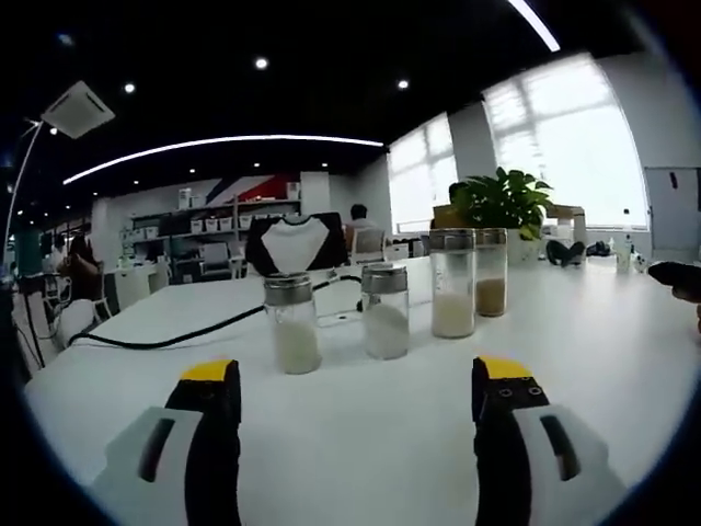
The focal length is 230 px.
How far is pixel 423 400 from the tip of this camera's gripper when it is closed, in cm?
7.5

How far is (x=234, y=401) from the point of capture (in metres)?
0.078

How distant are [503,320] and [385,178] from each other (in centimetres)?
443.7

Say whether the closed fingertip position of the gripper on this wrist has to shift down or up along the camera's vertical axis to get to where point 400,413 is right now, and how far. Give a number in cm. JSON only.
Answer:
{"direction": "down", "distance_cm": 5.4}

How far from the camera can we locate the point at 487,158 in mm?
2200

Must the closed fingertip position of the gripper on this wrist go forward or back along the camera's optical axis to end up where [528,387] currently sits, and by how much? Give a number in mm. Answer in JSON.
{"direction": "back", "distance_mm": 67}

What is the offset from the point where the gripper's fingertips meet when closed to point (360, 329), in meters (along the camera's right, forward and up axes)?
(0.007, 0.171, -0.039)

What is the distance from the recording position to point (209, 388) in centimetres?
7.1

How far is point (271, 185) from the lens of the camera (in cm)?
479.2

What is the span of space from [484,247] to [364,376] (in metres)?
0.227

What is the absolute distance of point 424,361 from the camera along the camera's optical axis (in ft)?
0.655

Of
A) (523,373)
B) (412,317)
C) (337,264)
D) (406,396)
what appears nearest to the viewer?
(523,373)

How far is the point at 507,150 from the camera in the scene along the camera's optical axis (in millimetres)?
1962

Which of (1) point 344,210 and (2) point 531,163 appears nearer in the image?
(2) point 531,163

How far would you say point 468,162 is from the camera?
8.148ft

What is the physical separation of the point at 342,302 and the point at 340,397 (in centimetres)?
27.7

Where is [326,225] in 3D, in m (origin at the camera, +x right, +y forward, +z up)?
(-0.143, 1.055, 0.168)

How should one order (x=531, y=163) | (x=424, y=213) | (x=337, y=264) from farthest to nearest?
(x=424, y=213) > (x=531, y=163) > (x=337, y=264)

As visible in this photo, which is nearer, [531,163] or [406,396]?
[406,396]

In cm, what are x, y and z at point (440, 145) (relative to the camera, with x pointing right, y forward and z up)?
(121.4, 290.4, 169.6)

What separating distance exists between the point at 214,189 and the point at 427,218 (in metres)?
4.538

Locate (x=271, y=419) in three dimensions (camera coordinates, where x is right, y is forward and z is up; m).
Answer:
(-0.061, 0.125, -0.110)

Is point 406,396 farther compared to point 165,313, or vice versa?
point 165,313

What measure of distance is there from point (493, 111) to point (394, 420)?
309.3 centimetres

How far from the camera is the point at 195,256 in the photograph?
3.930 metres

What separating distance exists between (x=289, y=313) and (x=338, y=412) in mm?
89

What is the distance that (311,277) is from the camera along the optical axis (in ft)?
2.543
